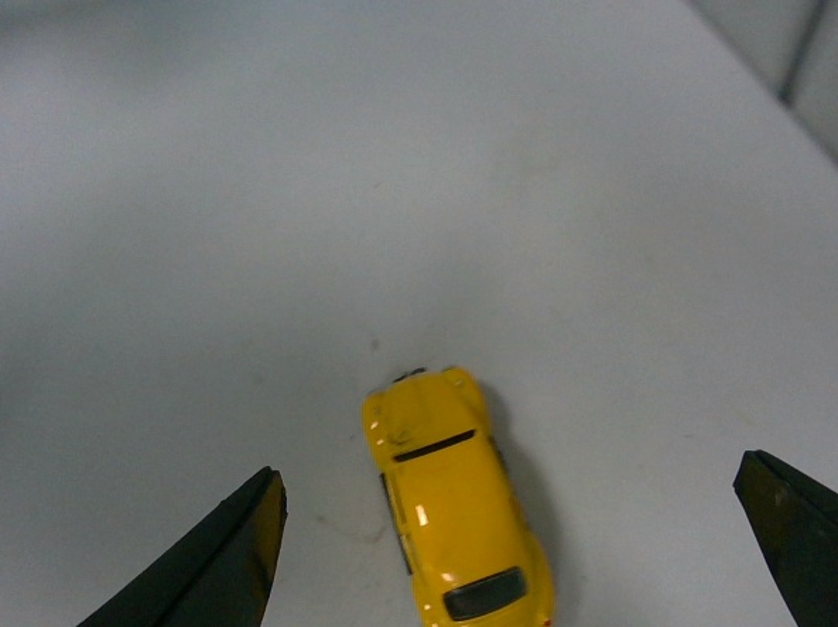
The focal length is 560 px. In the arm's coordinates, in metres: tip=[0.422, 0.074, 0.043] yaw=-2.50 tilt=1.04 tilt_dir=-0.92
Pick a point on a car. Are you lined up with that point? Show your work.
Car: pixel (474, 557)
Where the gripper would land if lowered vertically: (468, 553)
Gap right in the image ~ 0.002 m
Gap up in the image ~ 0.000 m
Image right, in the arm's axes = (cos(yaw), sin(yaw)) = (cos(-2.50), sin(-2.50)) = (-0.801, -0.598)
Image up, in the arm's axes = (-sin(yaw), cos(yaw)) = (0.598, -0.801)
Move = gap right * image right + gap up * image up = 0.002 * (-0.801, -0.598) + 0.000 * (0.598, -0.801) = (-0.002, -0.001) m
Target = tip + move = (0.422, 0.074) + (-0.002, -0.001) = (0.420, 0.073) m
Length of the move = sqrt((-0.002)**2 + (-0.001)**2) = 0.002 m
Lined up (within 0.02 m)? 0.002 < 0.02, so yes
